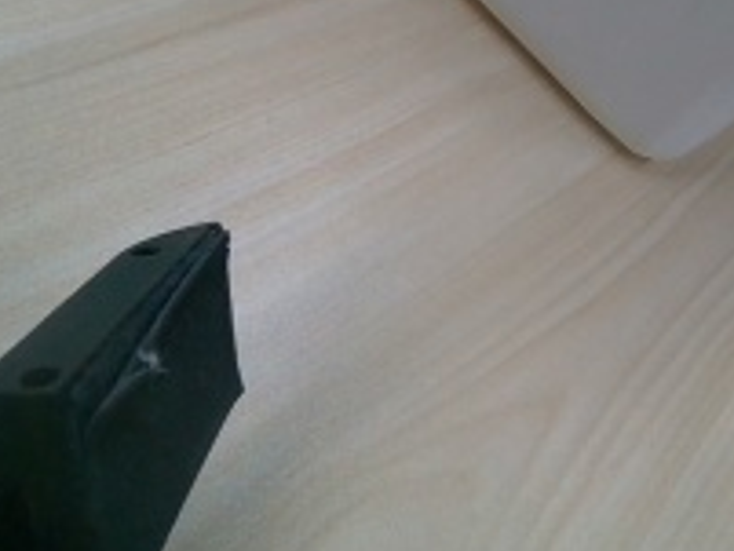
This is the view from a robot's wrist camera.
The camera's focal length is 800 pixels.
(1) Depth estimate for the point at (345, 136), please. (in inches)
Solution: Around 8.2 inches.
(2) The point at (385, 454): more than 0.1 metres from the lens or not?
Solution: yep
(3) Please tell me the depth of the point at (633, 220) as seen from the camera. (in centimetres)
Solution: Around 22.2 centimetres.
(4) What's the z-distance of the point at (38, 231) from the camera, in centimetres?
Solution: About 17.5 centimetres.
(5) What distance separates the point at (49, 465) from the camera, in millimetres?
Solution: It's roughly 66 millimetres from the lens.
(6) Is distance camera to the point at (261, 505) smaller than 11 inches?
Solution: yep
